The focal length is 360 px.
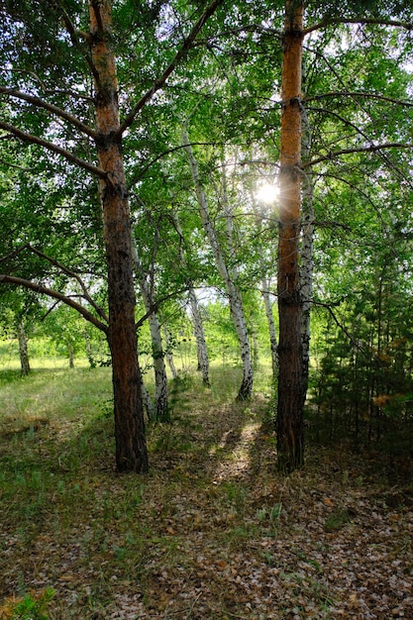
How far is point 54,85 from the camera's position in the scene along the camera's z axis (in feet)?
23.1

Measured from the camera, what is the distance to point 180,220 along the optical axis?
1448 cm

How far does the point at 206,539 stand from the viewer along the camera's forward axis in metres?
4.75

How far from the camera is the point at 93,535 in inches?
187

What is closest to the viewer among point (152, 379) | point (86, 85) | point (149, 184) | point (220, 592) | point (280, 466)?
point (220, 592)

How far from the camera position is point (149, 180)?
895 cm

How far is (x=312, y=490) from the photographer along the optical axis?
5754 millimetres

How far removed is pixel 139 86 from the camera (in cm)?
760

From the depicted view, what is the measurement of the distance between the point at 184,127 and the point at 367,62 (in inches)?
198

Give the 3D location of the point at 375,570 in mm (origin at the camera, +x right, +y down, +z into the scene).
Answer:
(1890, 2912, 4066)

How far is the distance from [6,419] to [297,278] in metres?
9.14

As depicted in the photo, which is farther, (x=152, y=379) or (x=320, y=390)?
(x=152, y=379)

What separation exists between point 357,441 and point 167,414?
4.57 meters

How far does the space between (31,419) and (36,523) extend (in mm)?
5587

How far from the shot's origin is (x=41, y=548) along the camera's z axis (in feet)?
14.8

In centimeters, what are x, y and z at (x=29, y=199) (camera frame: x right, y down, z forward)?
(-390, -243, 802)

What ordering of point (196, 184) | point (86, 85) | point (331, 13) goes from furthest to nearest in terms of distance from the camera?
point (196, 184) > point (86, 85) > point (331, 13)

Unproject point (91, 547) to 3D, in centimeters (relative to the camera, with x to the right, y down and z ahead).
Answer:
(-143, 296, 455)

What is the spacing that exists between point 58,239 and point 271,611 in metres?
8.44

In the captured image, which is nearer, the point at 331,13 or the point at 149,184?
the point at 331,13

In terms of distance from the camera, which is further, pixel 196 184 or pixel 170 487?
pixel 196 184

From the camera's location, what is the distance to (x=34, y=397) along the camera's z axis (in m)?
13.4

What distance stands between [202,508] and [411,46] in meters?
7.99
